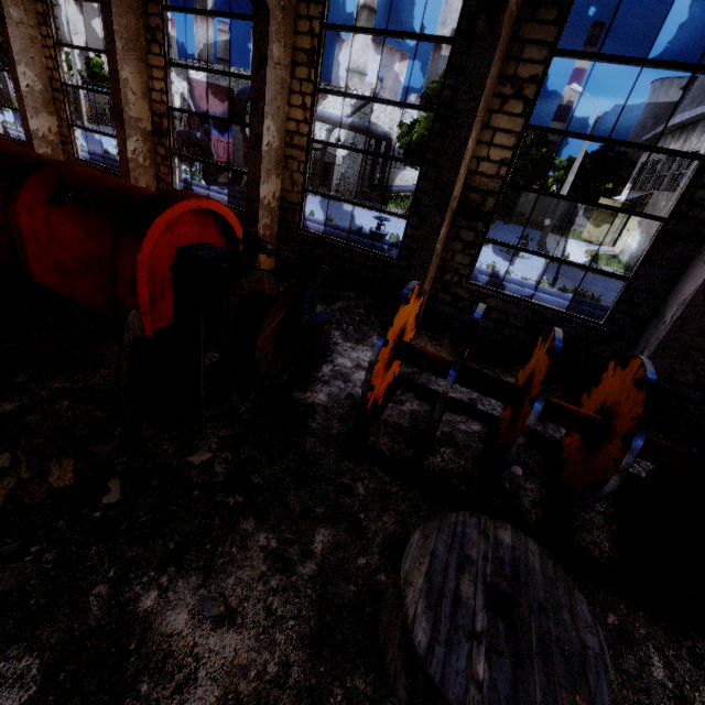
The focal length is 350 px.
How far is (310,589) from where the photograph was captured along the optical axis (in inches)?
127

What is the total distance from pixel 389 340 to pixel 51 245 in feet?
20.5

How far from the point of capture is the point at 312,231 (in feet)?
29.8

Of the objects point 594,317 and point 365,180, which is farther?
point 365,180

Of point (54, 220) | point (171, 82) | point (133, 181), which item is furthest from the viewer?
point (133, 181)

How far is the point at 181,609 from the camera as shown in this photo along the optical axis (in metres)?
2.92

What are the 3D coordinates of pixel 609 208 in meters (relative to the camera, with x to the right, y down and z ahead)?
(4.63, -2.59, 6.34)

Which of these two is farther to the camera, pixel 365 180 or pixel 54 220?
pixel 365 180

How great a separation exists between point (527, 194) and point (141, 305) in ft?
154

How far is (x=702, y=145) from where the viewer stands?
2198 centimetres

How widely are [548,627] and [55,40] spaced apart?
1700cm

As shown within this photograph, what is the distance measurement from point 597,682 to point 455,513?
138 cm

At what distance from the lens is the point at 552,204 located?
40906 millimetres

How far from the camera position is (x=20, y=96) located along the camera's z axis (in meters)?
10.6

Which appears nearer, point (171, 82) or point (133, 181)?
point (171, 82)

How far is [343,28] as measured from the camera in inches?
278

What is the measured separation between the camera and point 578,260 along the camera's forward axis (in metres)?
25.6

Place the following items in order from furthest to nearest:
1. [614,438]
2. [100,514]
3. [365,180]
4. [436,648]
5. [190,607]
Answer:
[365,180] → [614,438] → [100,514] → [190,607] → [436,648]

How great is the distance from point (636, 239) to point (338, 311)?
29801 millimetres

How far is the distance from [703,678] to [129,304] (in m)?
8.06

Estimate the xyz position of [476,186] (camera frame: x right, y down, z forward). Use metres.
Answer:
(2.49, -3.33, 7.09)

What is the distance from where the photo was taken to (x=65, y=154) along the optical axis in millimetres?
11953

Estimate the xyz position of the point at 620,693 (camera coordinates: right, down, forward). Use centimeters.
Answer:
(229, 292, 302)
